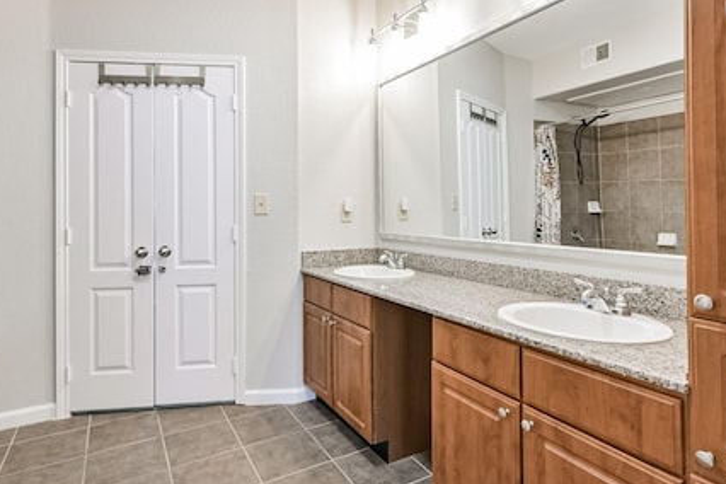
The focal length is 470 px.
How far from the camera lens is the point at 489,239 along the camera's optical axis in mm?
2283

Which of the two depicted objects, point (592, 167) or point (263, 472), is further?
point (263, 472)

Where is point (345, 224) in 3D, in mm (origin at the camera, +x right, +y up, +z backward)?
(-118, 131, -3162)

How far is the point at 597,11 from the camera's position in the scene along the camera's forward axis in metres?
1.70

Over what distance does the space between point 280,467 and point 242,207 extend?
1468mm

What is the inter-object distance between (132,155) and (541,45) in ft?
7.70

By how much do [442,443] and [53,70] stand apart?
2.86 m

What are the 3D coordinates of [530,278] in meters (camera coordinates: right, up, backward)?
(0.73, -0.15, -2.07)

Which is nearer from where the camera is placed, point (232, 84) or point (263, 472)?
point (263, 472)

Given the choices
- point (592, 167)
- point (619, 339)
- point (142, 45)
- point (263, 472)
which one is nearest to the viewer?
point (619, 339)

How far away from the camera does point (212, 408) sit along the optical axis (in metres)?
3.00

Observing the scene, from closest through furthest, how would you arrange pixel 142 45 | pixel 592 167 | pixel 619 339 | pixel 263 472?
1. pixel 619 339
2. pixel 592 167
3. pixel 263 472
4. pixel 142 45

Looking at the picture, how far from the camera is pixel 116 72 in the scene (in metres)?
2.77

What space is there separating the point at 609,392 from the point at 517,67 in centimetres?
146

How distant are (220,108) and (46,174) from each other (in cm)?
105

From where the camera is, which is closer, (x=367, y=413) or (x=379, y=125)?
(x=367, y=413)

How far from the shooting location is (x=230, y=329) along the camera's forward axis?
303 centimetres

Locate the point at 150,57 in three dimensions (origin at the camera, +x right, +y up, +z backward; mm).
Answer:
(-1285, 1128, -2792)

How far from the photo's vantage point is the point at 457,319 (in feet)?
5.45

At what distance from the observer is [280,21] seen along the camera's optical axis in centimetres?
291

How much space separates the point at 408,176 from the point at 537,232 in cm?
106

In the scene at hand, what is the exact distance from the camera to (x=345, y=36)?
3079 mm

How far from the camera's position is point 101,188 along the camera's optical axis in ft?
9.22
